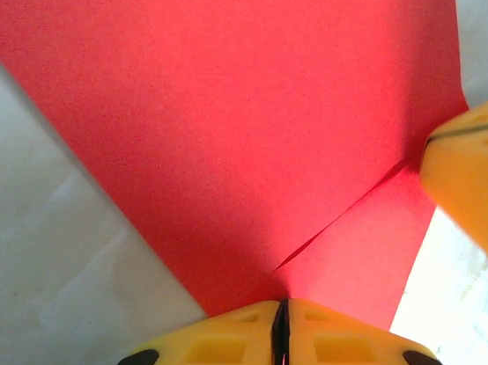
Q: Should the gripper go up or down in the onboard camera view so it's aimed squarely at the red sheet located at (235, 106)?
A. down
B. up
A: B.
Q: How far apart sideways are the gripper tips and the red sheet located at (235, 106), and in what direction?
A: 0.8 centimetres to the left
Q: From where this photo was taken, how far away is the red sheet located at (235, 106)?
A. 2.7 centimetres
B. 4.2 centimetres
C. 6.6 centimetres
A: C.
